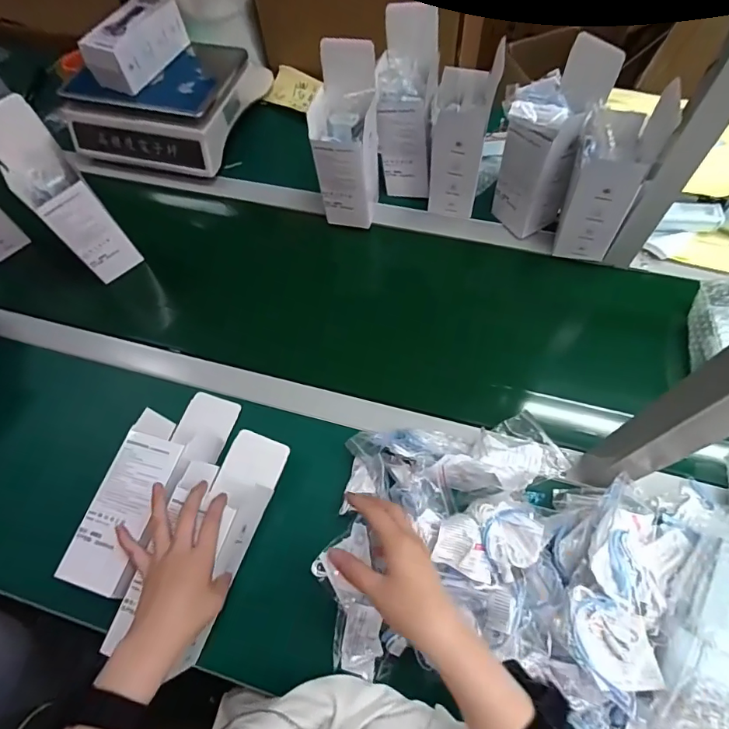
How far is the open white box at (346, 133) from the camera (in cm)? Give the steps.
Endpoints: (339, 37), (345, 227)
Physical size ≈ 27.1 cm
Apparent size = √((345 - 339)² + (227 - 37)²) = 190 px
Focal length ≈ 450 px
Distance from the camera = focal length · physical size / apparent size = 450 · 27.1 / 190 = 64.2 cm
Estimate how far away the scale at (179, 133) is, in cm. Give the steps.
Endpoints: (60, 109), (272, 74)
Physical size ≈ 39.3 cm
Apparent size = √((272 - 60)² + (109 - 74)²) = 215 px
Distance from the camera = focal length · physical size / apparent size = 450 · 39.3 / 215 = 82.3 cm
